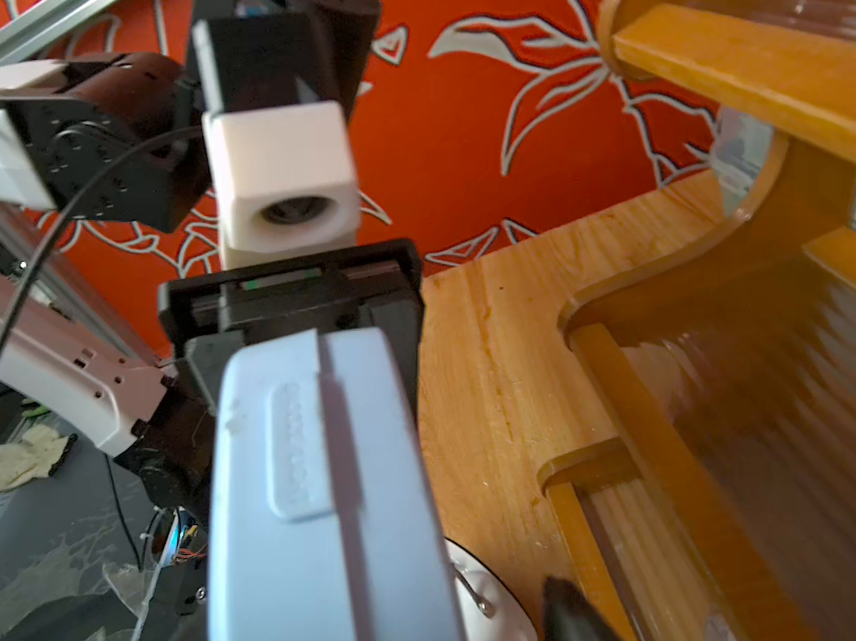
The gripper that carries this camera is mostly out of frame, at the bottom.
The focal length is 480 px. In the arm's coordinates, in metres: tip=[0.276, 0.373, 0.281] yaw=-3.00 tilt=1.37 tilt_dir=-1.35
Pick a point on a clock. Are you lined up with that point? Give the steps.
Clock: at (337, 550)
Going straight down, the gripper lands at: (396, 610)
Offset right in the image ≈ -0.002 m
Offset up in the image ≈ 0.000 m
Image right, in the arm's axes = (cos(yaw), sin(yaw)) = (cos(-3.00), sin(-3.00)) = (-0.990, -0.141)
Image up, in the arm's axes = (-sin(yaw), cos(yaw)) = (0.141, -0.990)
Move = offset right × image right + offset up × image up = -0.002 × (-0.990, -0.141) + 0.000 × (0.141, -0.990) = (0.002, 0.000) m
Goal = tip + move = (0.276, 0.373) + (0.002, 0.000) = (0.278, 0.373) m
Length of the move = √(0.002² + 0.000²) = 0.002 m
Lined up (within 0.02 m)? 0.002 < 0.02, so yes
